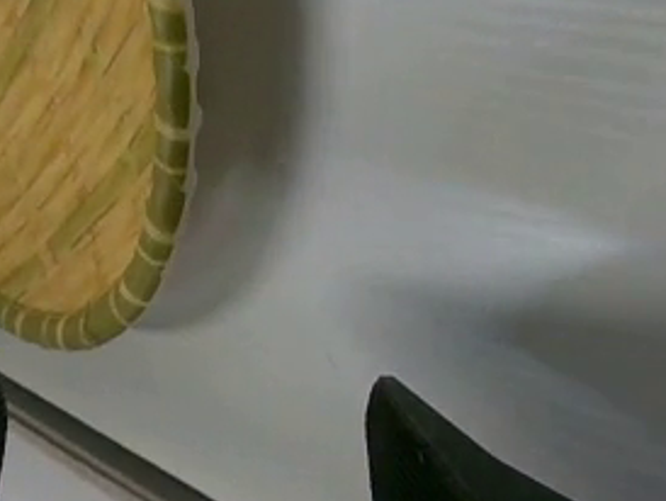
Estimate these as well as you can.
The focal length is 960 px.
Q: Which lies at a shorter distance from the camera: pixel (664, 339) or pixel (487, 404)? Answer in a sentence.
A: Checking pixel (664, 339) against pixel (487, 404), the one with less depth is pixel (664, 339).
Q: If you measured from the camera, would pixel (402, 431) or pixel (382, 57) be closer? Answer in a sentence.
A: In the depth comparison of pixel (402, 431) and pixel (382, 57), the closer one is pixel (402, 431).
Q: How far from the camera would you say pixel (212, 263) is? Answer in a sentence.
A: In camera coordinates, pixel (212, 263) has a depth of 0.206 meters.
